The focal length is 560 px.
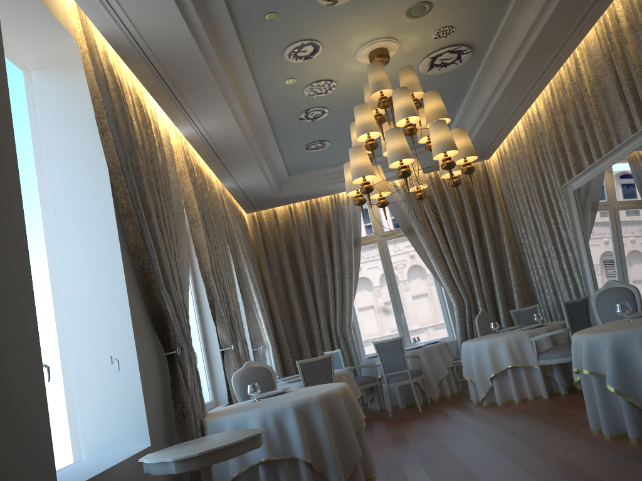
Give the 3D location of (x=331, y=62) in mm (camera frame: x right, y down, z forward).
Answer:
(119, -2044, 6395)

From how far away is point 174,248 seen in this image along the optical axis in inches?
213

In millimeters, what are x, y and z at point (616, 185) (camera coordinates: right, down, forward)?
(3396, -630, 6388)

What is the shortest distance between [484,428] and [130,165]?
4.45 metres

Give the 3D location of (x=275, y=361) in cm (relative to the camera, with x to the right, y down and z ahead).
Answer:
(-76, 203, 934)

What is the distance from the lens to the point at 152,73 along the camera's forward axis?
530 centimetres

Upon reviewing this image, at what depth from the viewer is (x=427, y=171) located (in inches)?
429

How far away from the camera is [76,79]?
4.79 metres

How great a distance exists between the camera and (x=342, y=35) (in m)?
5.87

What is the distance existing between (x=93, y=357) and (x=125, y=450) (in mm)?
755

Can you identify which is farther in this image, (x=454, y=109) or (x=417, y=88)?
(x=454, y=109)

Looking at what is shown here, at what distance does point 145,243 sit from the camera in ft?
15.5

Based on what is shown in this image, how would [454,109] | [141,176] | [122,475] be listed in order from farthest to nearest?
1. [454,109]
2. [141,176]
3. [122,475]

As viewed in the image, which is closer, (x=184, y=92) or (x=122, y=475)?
(x=122, y=475)

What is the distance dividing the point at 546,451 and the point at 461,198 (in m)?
7.16

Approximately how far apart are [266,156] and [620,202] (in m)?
4.92

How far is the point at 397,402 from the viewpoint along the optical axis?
894cm

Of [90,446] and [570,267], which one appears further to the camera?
[570,267]

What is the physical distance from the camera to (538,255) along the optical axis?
9904 millimetres

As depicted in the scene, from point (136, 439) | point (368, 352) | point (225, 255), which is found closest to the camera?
point (136, 439)

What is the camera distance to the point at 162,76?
5.39 m

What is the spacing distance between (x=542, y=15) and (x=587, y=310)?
3.46 meters

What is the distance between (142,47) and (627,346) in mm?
4713
